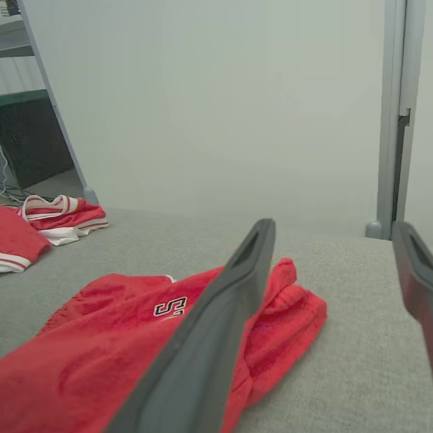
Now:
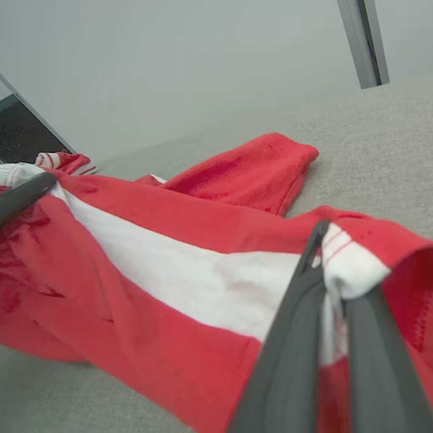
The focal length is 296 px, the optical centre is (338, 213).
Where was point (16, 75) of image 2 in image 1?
[63, 91]
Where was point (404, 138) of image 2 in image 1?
hidden
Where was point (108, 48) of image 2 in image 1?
[163, 105]
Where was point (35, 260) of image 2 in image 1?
[43, 394]
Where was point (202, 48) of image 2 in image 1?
[248, 137]
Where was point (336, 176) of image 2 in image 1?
[363, 363]
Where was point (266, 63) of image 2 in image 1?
[300, 169]
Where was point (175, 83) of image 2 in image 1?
[210, 154]
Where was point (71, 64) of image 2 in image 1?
[121, 103]
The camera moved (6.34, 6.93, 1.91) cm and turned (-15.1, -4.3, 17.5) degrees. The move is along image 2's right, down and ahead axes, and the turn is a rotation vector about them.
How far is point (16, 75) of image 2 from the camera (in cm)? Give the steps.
Same point in image 1: (63, 91)
Lens distortion: too large to triangulate
Estimated depth ≈ 76.4 cm
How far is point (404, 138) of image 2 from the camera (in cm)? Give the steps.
Same point in image 1: hidden, so can't triangulate
Estimated depth ≈ 23.7 cm
